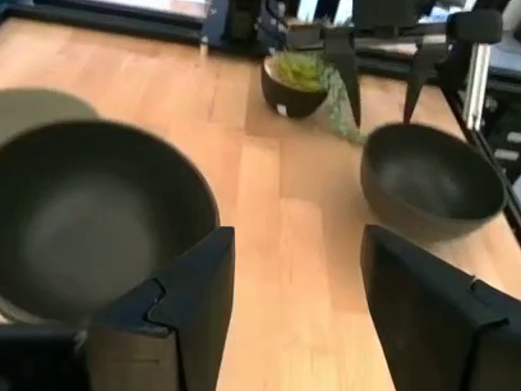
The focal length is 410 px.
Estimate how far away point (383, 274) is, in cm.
8.7
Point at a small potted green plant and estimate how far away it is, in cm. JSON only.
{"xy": [294, 88], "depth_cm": 53.1}
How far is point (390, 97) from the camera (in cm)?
66.9
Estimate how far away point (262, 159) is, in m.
0.51
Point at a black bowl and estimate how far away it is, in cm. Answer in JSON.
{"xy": [432, 187], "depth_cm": 48.5}
